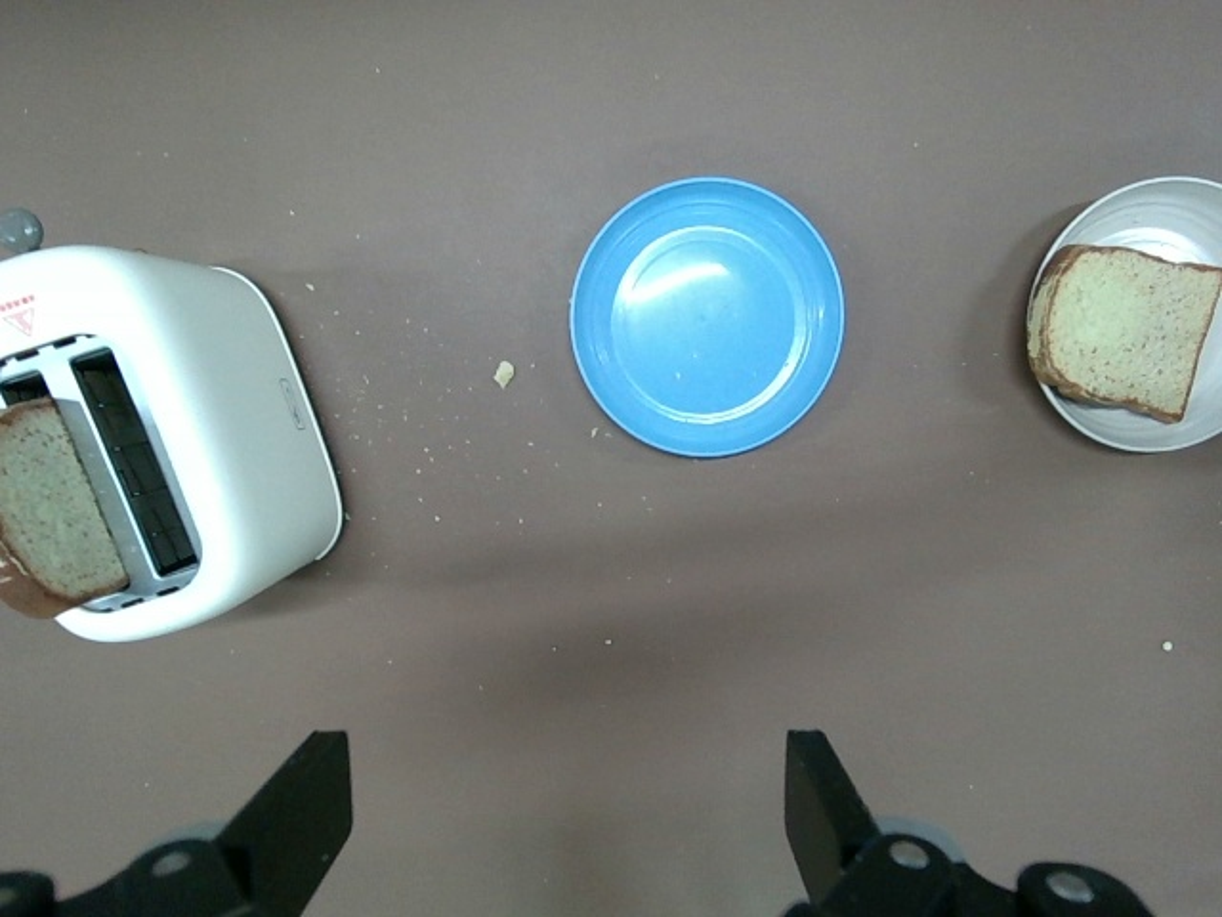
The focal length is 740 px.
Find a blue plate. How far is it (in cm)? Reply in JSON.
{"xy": [707, 319], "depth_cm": 54.7}
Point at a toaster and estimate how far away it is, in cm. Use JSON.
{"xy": [163, 358], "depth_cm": 40.2}
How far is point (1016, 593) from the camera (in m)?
0.586
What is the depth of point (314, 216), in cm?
54.2
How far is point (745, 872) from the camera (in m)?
0.618
